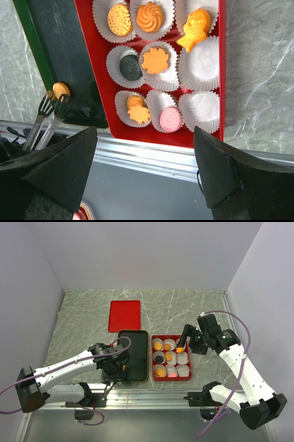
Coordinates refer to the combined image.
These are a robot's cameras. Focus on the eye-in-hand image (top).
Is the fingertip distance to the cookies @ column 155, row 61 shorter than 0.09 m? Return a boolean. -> False
